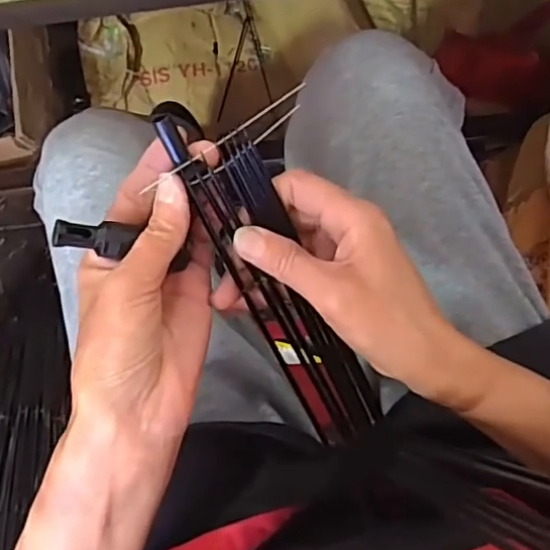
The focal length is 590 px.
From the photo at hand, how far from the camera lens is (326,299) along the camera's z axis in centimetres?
29.3

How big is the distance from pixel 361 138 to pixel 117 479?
27.8 centimetres

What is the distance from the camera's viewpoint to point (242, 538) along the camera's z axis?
1.378ft

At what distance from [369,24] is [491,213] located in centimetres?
66.8

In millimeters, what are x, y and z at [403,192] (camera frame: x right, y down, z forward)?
(94, -61, 429)

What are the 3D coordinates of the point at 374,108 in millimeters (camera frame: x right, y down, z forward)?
(73, -122, 422)

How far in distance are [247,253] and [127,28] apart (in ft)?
2.968

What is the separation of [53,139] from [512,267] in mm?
365

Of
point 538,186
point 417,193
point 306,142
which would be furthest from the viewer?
point 538,186

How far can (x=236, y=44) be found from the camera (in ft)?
3.530

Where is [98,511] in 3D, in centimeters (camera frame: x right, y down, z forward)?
(-8.1, 10.6, 28.9)

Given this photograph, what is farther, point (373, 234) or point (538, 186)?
point (538, 186)

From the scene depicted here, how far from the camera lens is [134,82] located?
1.073m

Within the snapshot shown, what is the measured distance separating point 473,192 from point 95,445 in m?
0.310

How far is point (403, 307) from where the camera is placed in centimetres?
29.1

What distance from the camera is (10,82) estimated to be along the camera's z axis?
88.5cm

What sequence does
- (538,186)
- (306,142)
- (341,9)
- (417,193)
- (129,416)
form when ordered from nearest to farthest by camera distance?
(129,416), (417,193), (306,142), (538,186), (341,9)

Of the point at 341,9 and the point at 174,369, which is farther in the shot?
the point at 341,9

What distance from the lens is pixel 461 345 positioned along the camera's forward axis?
0.299 m

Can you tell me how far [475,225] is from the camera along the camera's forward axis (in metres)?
0.437

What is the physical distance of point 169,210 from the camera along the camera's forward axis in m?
0.287

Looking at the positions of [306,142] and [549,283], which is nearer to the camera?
[306,142]

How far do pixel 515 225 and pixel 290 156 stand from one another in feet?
1.679
